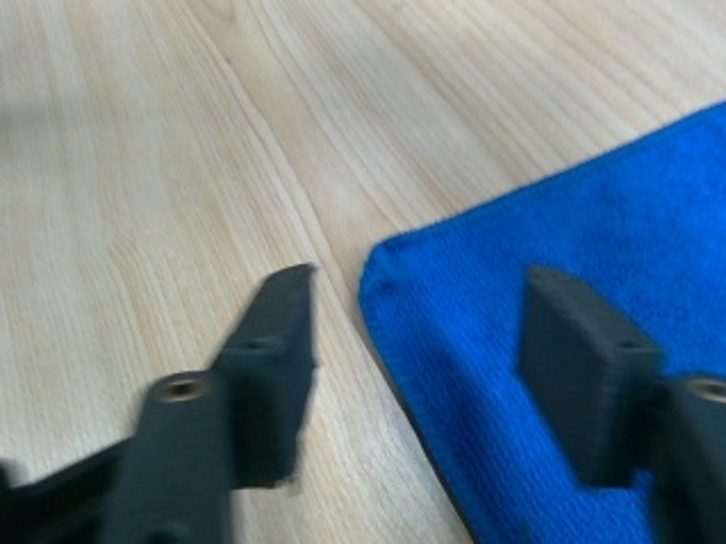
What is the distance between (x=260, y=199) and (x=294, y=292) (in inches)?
3.64

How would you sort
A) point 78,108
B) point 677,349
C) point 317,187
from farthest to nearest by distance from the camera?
point 78,108
point 317,187
point 677,349

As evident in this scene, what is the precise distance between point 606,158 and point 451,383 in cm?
10.2

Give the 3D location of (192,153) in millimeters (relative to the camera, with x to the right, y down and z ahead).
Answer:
(-64, -44, 186)

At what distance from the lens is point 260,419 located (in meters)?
0.07

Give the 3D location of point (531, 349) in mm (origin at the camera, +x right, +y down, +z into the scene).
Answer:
(31, 14, 91)

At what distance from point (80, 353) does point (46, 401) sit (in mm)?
15

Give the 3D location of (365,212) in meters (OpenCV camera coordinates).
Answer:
(0.001, -0.020, 0.169)

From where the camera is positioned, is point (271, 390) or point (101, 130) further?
point (101, 130)

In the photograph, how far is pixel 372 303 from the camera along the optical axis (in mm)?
151

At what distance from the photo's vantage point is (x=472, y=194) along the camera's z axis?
0.17 meters

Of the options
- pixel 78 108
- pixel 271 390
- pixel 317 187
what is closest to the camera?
pixel 271 390

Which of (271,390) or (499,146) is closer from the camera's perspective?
(271,390)

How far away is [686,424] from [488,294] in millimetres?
92

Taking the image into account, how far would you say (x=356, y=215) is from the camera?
169mm

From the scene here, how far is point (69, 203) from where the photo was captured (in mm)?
177

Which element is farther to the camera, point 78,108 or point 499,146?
point 78,108

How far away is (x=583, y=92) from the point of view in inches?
7.59

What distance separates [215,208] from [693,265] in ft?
0.52

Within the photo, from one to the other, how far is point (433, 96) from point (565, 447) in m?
0.15

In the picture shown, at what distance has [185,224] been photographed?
0.559ft

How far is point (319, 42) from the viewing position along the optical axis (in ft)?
0.71

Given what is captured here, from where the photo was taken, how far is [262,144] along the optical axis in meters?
0.19
